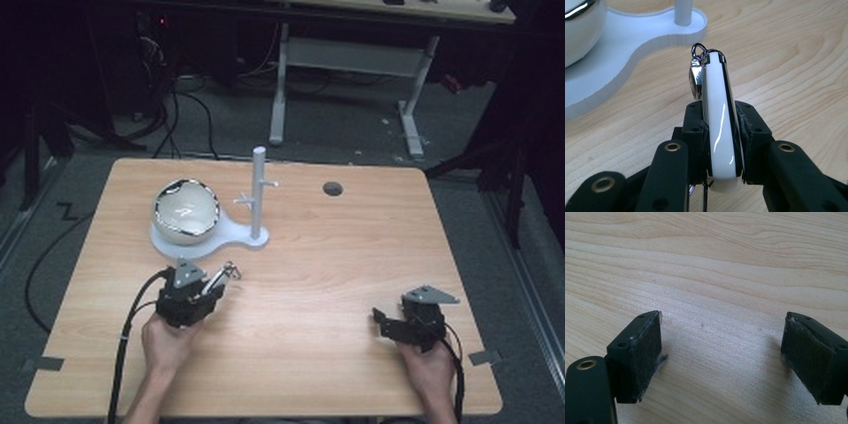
Prompt: What depth would a depth sensor at the camera report for the slim white key fob located at (720, 119)?
Response: Around 8.5 cm

Prompt: Which of these two is further from the camera: the spot at pixel (751, 87), the spot at pixel (670, 193)?
Response: The spot at pixel (751, 87)

Prompt: What distance separates the spot at pixel (631, 94) from the camera?
Response: Around 17.8 cm

Prompt: Is the spot at pixel (618, 161) farther from the camera than the spot at pixel (698, 127)? Reply YES or NO.
Response: YES

Prompt: Please verify whether the lens is less than 10 cm from the spot at pixel (658, 12). Reply YES or NO.
Response: NO

Prompt: Not the pixel distance, the real one: how far is the spot at pixel (767, 142) from the slim white key fob located at (720, 119)?
Response: Around 2.2 cm

Prompt: Quick one: depth of the spot at pixel (767, 142)?
Response: Around 7.7 cm

